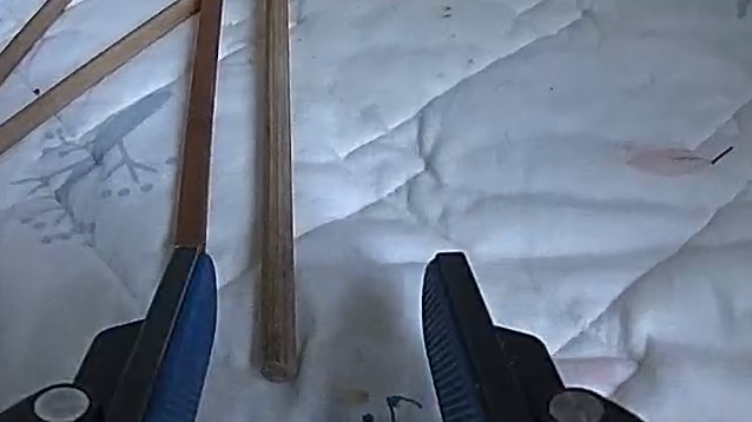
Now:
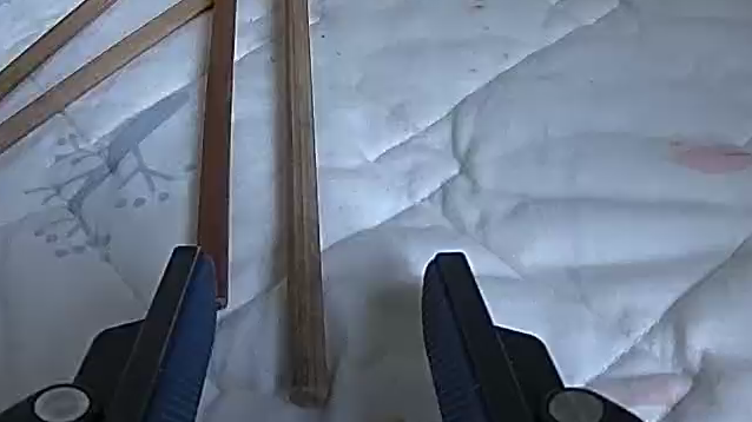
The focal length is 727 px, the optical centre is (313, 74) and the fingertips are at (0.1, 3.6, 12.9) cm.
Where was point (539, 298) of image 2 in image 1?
[495, 286]
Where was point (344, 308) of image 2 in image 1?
[314, 292]
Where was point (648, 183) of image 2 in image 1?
[602, 183]
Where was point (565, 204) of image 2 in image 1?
[522, 201]
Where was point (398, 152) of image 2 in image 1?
[367, 150]
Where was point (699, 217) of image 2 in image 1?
[648, 216]
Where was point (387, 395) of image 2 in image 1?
[353, 371]
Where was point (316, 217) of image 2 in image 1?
[290, 209]
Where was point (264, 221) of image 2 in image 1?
[241, 210]
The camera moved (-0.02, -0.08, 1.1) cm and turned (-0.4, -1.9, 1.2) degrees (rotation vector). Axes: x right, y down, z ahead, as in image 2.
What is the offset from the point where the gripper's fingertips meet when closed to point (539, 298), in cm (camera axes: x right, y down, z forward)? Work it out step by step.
Match in image 1: (495, 286)
Lens distortion: too large to triangulate
Depth by eye ≈ 11.9 cm
Right of the camera ≈ 4.0 cm
Down from the camera ≈ 3.9 cm
From the fingertips = (right, down, depth) - fingertips = (4.0, 3.9, 11.9) - (0.1, 3.6, 12.9) = (3.9, 0.3, -1.0) cm
If I closed now, would that point be between the fingertips? maybe
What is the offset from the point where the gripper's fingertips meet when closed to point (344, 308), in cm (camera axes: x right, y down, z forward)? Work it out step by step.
Match in image 1: (314, 292)
Lens distortion: small
Corrected for the turn = (314, 292) rotated by (0.4, 1.9, -1.2) degrees = (343, 286)
Disparity in y = 286 - 308 = -22 px
Pixels from centre = 286 - 74 = 212 px
Depth = (focal length × move down - pixels from centre × move ahead) / disparity = (727 × (-0.08) - 212 × 1.1) / (-22) = (-58.16 - 233.2) / (-22) = -291.36 / (-22) = 13.2 cm
Right of the camera ≈ 0.6 cm
Down from the camera ≈ 4.4 cm
From the fingertips = (right, down, depth) - fingertips = (0.6, 4.4, 13.2) - (0.1, 3.6, 12.9) = (0.5, 0.8, 0.3) cm
If I closed now, would that point be between the fingertips? yes
